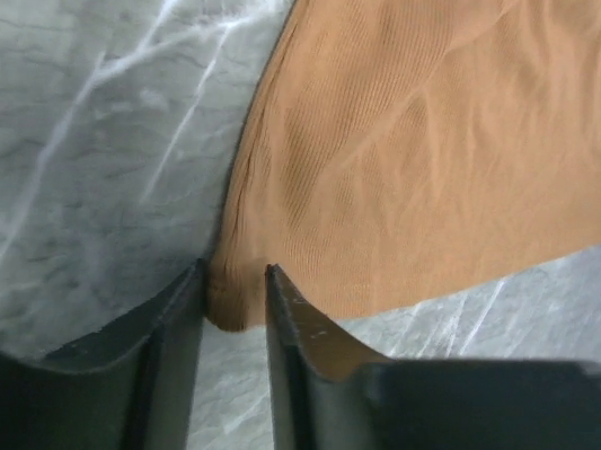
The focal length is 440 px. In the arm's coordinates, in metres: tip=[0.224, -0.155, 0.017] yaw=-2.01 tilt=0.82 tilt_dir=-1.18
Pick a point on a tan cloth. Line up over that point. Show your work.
Tan cloth: pixel (426, 155)
Spot straight below the gripper: (226, 268)
Gap right in the picture ~ 0.110 m
Gap up in the picture ~ 0.030 m
Picture right, in the arm's axes = (cos(yaw), sin(yaw)) = (cos(-2.01), sin(-2.01)) = (-0.425, -0.905)
Picture up, in the arm's axes = (-sin(yaw), cos(yaw)) = (0.905, -0.425)
Move = gap right * picture right + gap up * picture up = 0.110 * (-0.425, -0.905) + 0.030 * (0.905, -0.425) = (-0.020, -0.112) m
New position = tip + move = (0.224, -0.155) + (-0.020, -0.112) = (0.204, -0.267) m
Length of the move = sqrt((-0.020)**2 + (-0.112)**2) = 0.114 m
Lined up before moving (within 0.02 m)? 0.114 >= 0.02, so no
